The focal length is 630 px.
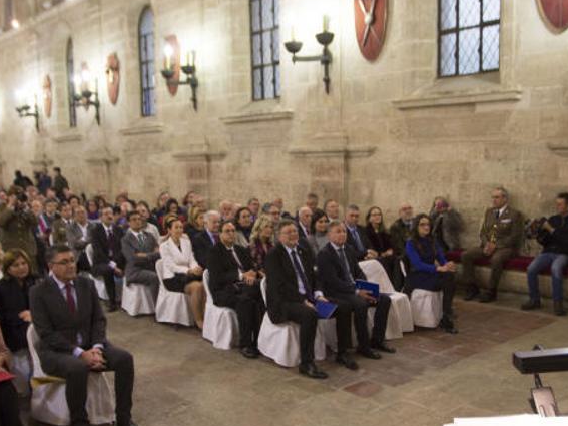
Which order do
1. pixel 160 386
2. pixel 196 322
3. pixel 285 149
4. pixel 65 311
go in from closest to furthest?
pixel 65 311, pixel 160 386, pixel 196 322, pixel 285 149

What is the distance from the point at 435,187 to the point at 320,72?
2741 millimetres

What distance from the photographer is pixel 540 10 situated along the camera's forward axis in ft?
25.4

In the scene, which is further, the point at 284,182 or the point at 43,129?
the point at 43,129

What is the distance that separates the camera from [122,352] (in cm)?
439

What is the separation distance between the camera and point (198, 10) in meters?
12.5

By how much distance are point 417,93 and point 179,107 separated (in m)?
5.92

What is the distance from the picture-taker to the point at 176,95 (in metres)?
13.3

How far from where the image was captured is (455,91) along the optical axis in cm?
856

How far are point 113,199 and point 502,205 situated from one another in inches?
409

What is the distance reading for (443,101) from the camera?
8.63 m

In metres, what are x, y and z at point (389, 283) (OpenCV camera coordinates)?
(1.14, 0.77, 6.88)

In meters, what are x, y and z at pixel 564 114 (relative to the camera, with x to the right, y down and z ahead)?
(3.31, -1.16, 7.63)

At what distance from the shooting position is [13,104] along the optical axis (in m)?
20.5

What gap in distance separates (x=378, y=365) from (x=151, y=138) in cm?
979

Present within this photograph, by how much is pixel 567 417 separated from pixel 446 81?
7.44 meters

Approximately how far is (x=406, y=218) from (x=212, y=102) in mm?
5836

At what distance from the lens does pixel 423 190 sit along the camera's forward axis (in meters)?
9.04

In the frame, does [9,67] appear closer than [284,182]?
No

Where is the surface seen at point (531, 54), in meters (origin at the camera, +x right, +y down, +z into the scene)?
(3.02, -1.93, 7.90)

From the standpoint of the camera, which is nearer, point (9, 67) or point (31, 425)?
point (31, 425)

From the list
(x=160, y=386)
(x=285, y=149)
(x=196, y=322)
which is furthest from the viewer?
(x=285, y=149)

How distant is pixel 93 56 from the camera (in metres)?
15.9
